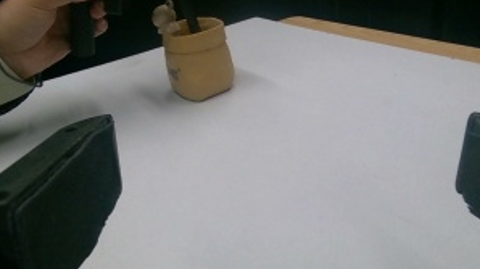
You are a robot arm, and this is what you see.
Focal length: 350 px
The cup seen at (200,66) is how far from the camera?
381mm.

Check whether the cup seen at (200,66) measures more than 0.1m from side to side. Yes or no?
No.

